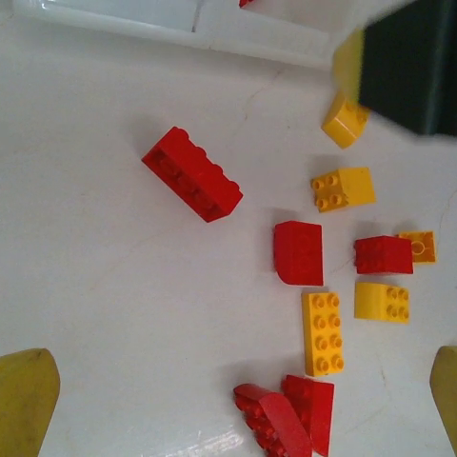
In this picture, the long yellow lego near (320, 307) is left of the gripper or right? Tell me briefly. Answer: Hmm, right.
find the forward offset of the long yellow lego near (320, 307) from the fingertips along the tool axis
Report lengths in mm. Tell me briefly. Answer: 172 millimetres.
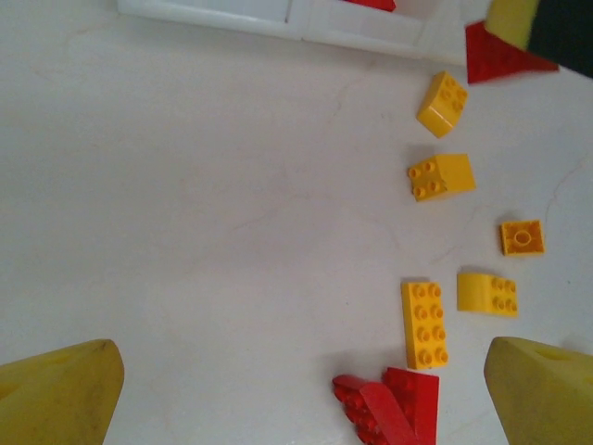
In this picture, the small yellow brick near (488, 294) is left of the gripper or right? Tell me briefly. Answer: Hmm, right.
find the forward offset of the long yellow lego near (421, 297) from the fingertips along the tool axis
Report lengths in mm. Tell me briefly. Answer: 154 millimetres.
